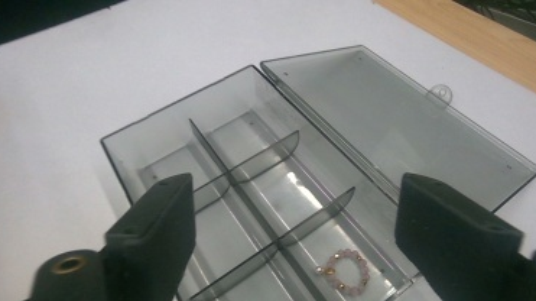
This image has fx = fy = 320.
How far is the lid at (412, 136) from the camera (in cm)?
25.7
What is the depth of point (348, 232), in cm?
20.8
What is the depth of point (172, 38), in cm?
34.5
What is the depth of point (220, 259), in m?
0.20
